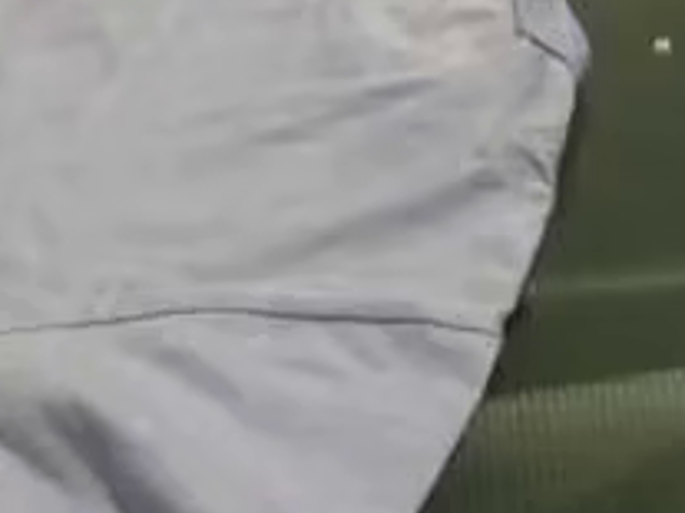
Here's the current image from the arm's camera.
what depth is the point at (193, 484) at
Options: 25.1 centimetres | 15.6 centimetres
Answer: 25.1 centimetres
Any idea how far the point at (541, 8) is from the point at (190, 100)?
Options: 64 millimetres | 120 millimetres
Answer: 120 millimetres
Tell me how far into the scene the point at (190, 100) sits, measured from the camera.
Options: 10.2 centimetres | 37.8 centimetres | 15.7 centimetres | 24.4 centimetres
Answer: 37.8 centimetres
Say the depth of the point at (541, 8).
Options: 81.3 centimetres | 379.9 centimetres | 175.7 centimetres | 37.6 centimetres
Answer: 37.6 centimetres
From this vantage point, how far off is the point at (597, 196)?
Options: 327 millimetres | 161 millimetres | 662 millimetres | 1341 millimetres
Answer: 327 millimetres
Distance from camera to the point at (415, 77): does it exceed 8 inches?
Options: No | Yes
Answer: Yes
